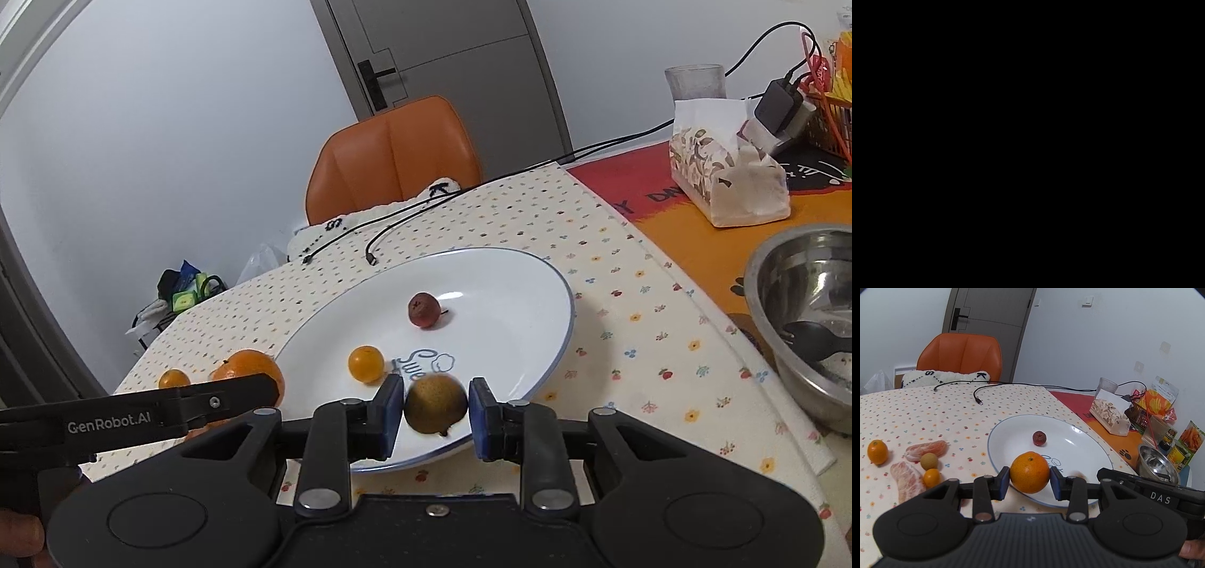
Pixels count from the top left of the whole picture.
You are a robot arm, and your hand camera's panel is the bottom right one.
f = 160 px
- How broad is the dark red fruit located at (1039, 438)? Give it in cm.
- 2.6 centimeters
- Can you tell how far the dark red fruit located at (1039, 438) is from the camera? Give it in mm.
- 285 millimeters
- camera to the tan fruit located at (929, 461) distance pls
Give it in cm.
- 18.2 centimeters
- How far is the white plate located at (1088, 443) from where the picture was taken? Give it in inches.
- 11.7 inches
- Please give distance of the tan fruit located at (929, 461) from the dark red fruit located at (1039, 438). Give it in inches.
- 7.3 inches
